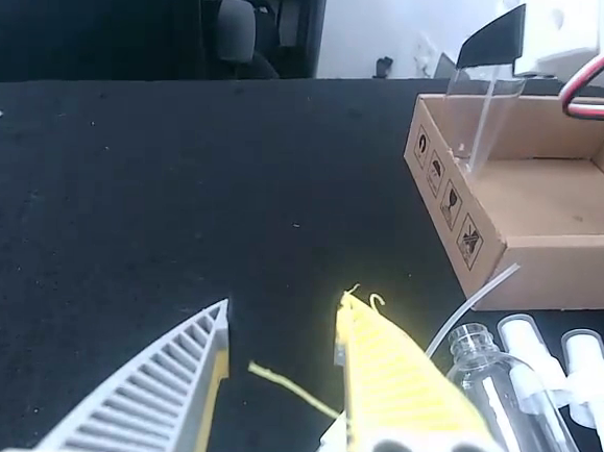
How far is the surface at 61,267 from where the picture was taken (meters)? 0.28 m.
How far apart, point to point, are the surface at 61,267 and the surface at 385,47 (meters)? 1.87 m.
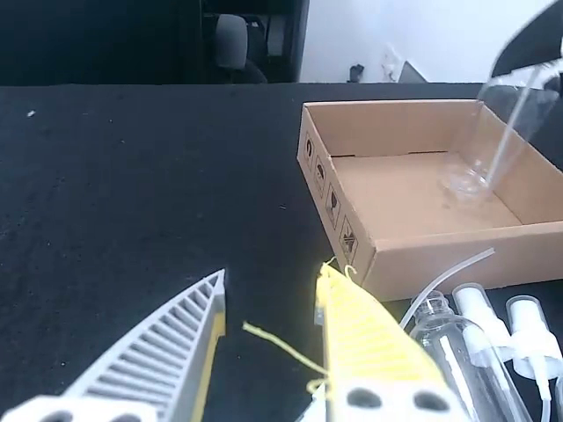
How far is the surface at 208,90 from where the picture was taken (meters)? 0.47 m.
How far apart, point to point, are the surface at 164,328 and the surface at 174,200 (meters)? 0.24 m.
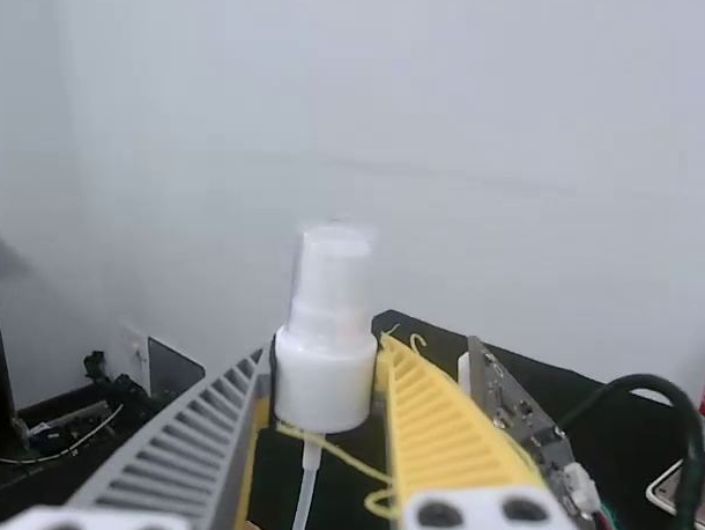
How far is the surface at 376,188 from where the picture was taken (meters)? 0.93 m.
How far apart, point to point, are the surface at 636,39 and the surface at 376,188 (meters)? 0.44 m.
